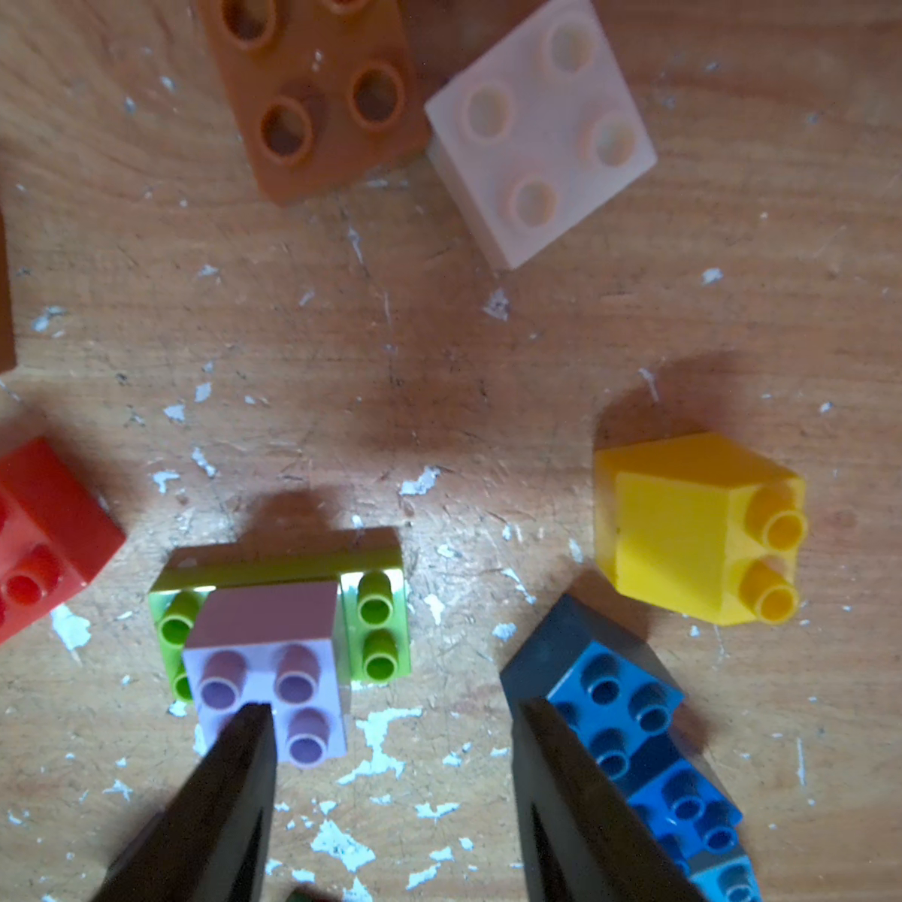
Work out how far left or right the red square brick near x=1, y=544 is from the claw. A rough figure will do.
Answer: 85 millimeters left
Want to know: the flat lime plastic plate near x=376, y=624 or the yellow brick near x=687, y=531, nearer the gripper tips?
Answer: the flat lime plastic plate
What is the distance that the fingertips are from the small lilac studded plastic brick near x=264, y=681? A rough figure will do.
Answer: 31 millimeters
How far must the end effector move forward until its tips are level with the red square brick near x=1, y=544? A rough figure will do.
Answer: 25 millimeters
